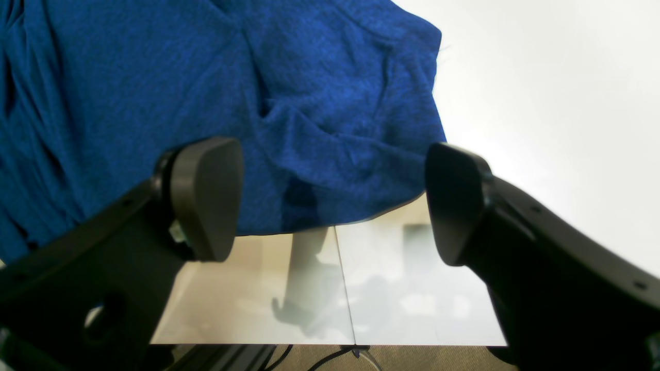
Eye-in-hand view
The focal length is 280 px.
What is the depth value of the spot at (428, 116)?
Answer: 154 millimetres
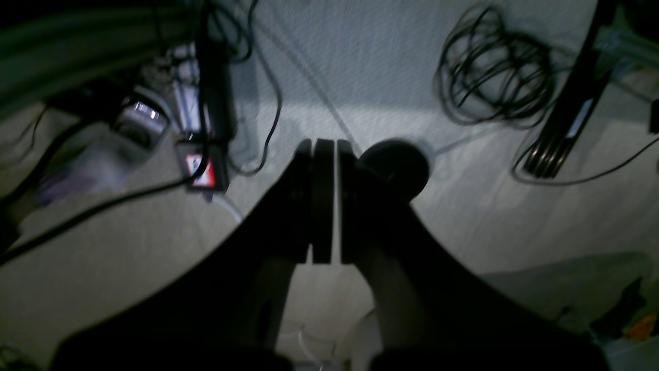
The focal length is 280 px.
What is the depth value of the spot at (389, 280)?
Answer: 70 millimetres
